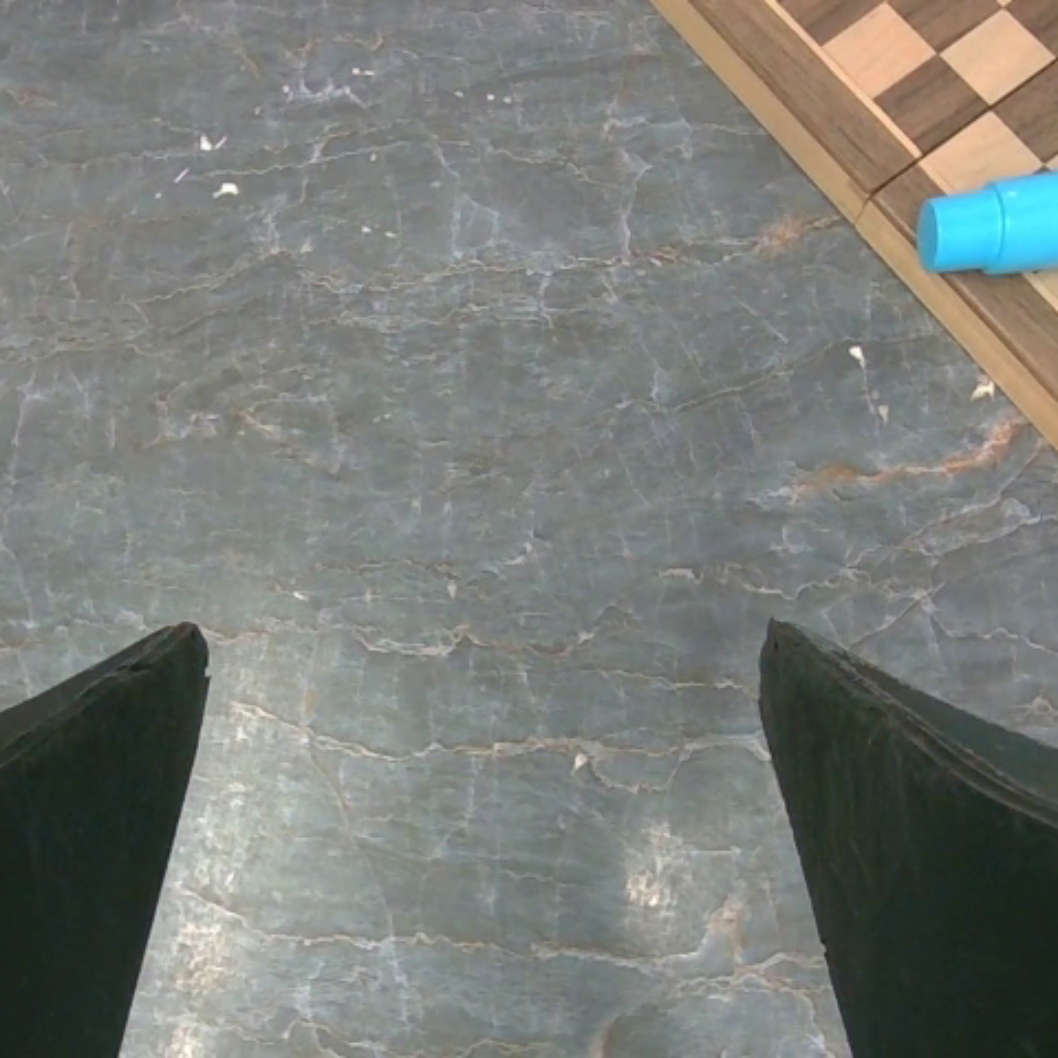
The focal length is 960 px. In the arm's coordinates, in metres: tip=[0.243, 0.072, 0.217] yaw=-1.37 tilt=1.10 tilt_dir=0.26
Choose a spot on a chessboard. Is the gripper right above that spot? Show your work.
Chessboard: at (922, 98)
Spot straight below the gripper: (549, 696)
Error right in the picture ≈ 0.144 m
Error up in the picture ≈ 0.217 m
Picture right, in the arm's axes = (cos(yaw), sin(yaw)) = (cos(-1.37), sin(-1.37)) = (0.199, -0.980)
Picture up, in the arm's axes = (-sin(yaw), cos(yaw)) = (0.980, 0.199)
Move = error right × picture right + error up × picture up = 0.144 × (0.199, -0.980) + 0.217 × (0.980, 0.199) = (0.241, -0.098) m
Target = tip + move = (0.243, 0.072) + (0.241, -0.098) = (0.484, -0.026) m
Length of the move = √(0.241² + (-0.098)²) = 0.260 m
Lined up (within 0.02 m)? 0.260 ≥ 0.02, so no
